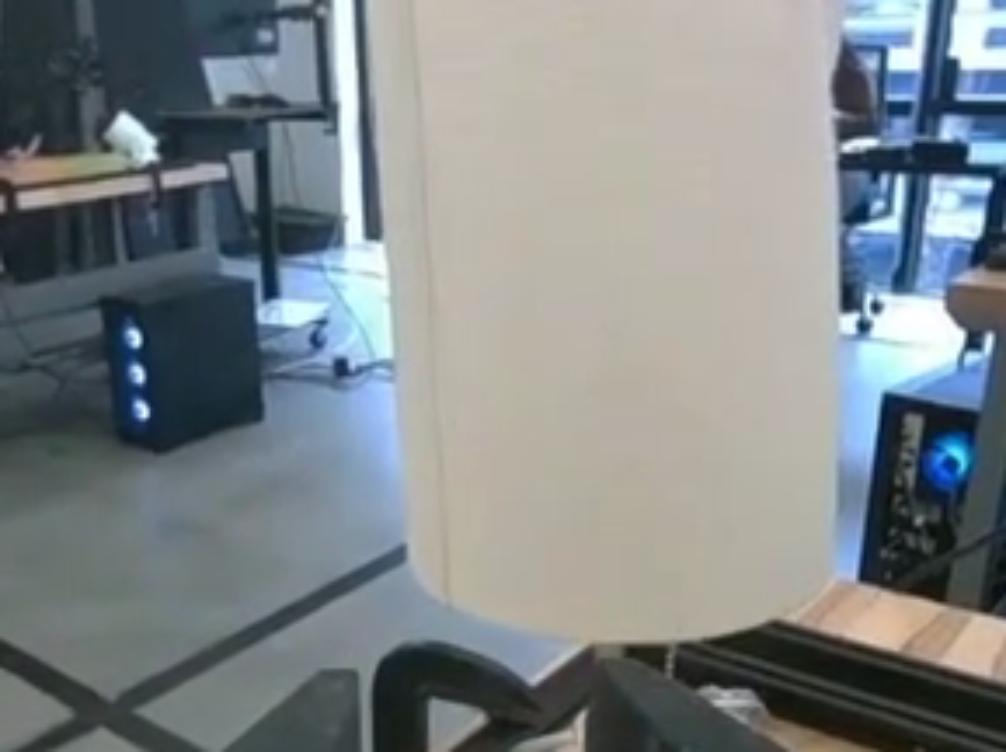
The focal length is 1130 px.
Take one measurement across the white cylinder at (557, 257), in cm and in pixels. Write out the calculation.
True size ≈ 13.6 cm
Opposite edges: (391, 257), (837, 257)
Apparent size = 837 - 391 = 446 px
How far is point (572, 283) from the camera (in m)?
0.33
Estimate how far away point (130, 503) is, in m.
3.29
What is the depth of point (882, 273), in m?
4.04
